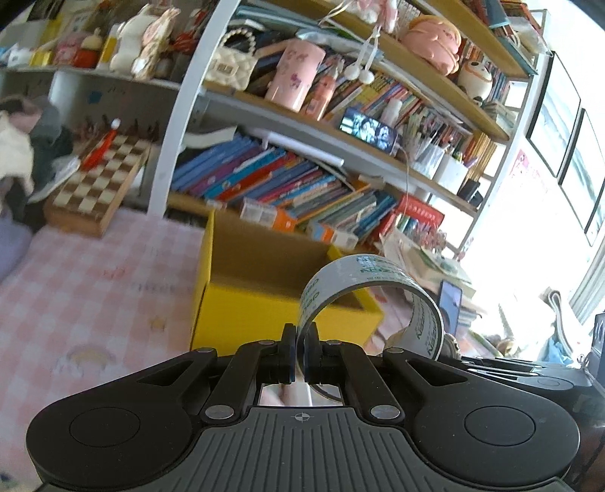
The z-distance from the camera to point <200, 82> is 48.3 centimeters.
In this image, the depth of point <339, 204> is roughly 79.6 centimeters.
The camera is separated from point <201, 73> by 46.7 centimeters.
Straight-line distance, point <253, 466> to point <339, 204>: 78.7 centimeters.
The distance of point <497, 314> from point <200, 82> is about 157.5 centimeters.
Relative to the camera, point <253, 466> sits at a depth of 4.3 centimeters.
